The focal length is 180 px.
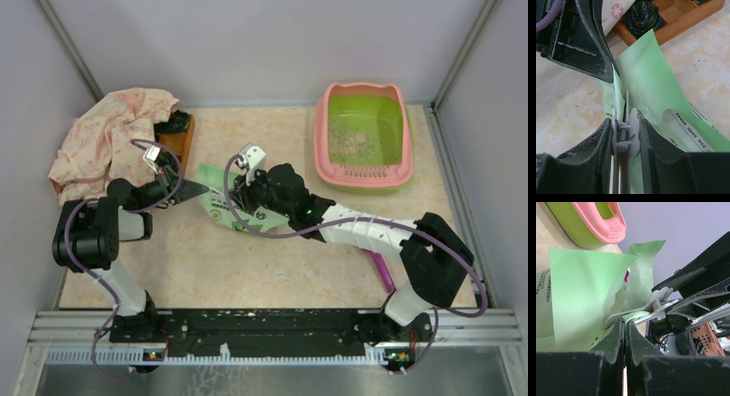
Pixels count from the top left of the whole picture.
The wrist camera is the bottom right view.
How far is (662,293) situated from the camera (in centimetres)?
20.5

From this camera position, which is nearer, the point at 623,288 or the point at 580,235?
the point at 623,288

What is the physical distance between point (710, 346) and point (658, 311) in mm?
945

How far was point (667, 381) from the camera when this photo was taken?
0.030m

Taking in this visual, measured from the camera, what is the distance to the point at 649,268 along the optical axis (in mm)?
222

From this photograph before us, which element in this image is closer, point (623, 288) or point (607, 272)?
point (607, 272)

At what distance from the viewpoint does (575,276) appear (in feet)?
0.452

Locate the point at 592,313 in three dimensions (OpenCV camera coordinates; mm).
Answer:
(-37, 14, 159)

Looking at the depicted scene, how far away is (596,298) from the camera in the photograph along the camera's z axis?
0.160 meters

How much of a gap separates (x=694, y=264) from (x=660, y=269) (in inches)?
27.87

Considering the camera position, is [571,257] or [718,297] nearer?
[571,257]

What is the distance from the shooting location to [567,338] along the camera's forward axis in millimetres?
141

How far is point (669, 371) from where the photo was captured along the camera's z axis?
3.2 cm

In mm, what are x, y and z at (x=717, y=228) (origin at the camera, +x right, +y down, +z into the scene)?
(382, -315, 796)

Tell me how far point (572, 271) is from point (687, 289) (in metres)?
0.172

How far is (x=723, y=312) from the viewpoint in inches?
33.69

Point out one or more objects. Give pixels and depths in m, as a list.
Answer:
- litter box (592, 226): 0.405 m

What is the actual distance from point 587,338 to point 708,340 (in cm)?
98.0
